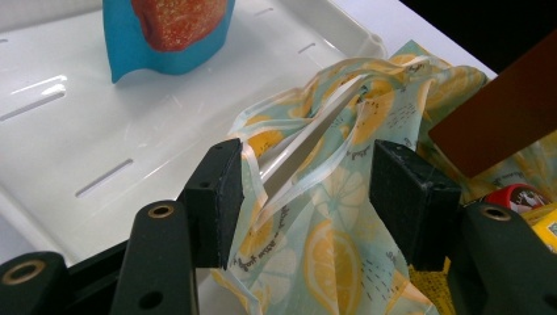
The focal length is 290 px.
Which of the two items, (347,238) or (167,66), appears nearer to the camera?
(347,238)

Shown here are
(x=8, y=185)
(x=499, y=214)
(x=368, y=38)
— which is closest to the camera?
(x=499, y=214)

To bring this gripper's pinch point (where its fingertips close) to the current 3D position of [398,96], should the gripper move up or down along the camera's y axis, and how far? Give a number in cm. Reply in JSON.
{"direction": "up", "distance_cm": 3.7}

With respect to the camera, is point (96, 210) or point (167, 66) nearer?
point (96, 210)

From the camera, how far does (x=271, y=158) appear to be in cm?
17.8

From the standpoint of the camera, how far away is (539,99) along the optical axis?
176 mm

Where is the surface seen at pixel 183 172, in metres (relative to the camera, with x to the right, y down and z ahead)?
(-0.061, 0.009, 0.184)

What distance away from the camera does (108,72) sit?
201 mm

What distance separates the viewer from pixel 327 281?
116 millimetres

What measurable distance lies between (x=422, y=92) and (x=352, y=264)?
0.10 m

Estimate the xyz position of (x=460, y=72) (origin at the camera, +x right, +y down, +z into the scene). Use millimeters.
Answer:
(130, -61, 202)

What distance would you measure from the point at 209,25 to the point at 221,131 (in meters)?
0.08

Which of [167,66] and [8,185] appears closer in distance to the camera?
[8,185]

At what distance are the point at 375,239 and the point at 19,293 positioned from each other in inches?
4.60

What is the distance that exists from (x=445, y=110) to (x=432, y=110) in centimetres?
1.2

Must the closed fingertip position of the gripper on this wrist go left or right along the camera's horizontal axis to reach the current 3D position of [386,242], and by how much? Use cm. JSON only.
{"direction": "right", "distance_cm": 3.7}

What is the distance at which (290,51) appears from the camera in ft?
0.96

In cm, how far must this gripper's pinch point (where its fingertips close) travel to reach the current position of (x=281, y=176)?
6.2

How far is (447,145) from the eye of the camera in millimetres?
219

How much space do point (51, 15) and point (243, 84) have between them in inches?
5.74

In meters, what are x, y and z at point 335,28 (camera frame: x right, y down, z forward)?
(0.063, -0.144, 0.314)

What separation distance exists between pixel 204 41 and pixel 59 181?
0.14m

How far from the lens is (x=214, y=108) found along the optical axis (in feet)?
0.72

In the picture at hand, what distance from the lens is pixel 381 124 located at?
16.2 centimetres

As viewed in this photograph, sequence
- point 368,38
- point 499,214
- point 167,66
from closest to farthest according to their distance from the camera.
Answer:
point 499,214 < point 167,66 < point 368,38

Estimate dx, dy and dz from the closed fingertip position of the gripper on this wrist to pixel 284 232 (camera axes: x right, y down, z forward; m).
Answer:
(-0.007, 0.034, 0.026)

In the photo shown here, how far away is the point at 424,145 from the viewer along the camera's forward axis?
0.25 meters
